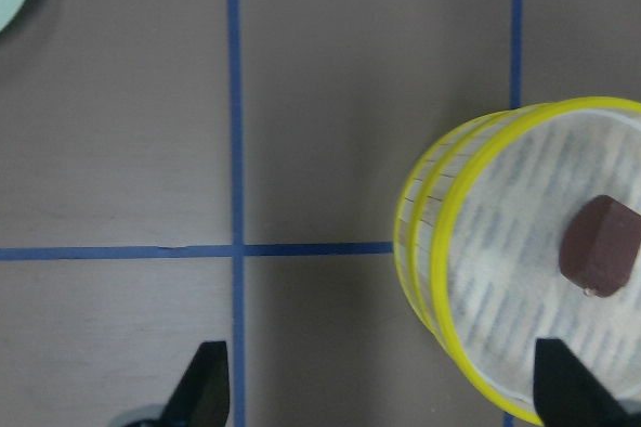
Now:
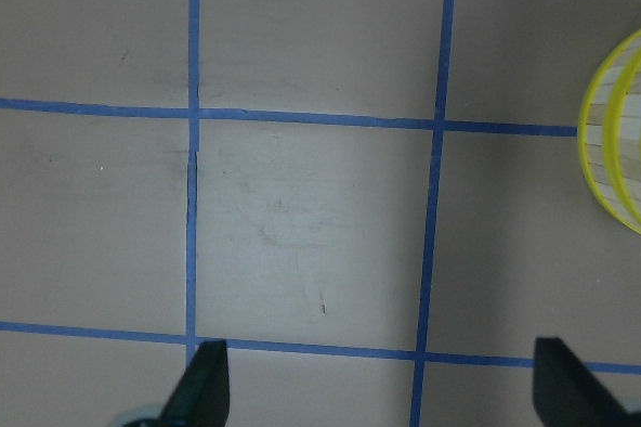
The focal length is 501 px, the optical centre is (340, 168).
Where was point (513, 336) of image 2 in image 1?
out of view
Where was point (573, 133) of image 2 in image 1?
[389, 249]
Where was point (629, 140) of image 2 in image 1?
[422, 275]
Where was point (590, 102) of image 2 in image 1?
[399, 217]
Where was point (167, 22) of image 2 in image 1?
out of view
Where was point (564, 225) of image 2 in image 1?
[390, 352]
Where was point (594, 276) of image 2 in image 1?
[429, 406]
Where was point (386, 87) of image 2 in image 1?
[171, 211]
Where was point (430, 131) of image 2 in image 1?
[228, 258]
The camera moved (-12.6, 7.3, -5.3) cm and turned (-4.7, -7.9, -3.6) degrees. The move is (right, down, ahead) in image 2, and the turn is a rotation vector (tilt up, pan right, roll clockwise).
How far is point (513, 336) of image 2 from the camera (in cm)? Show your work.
In image 1: out of view, so can't triangulate
Depth ≈ 51.0 cm
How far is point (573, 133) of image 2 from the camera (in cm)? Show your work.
In image 1: (389, 249)
Lens distortion: small
With the camera's turn undone = (389, 249) rotated by (4.7, 7.9, 3.6) degrees = (455, 214)
Shift in x = 455 - 573 = -118 px
Pixels from centre = 455 - 340 = 115 px
Depth = (focal length × move right - pixels from centre × move ahead) / shift = (501 × (-12.6) - 115 × (-5.3)) / (-118) = (-6312.6 - (-609.5)) / (-118) = -5703.1 / (-118) = 48.3 cm
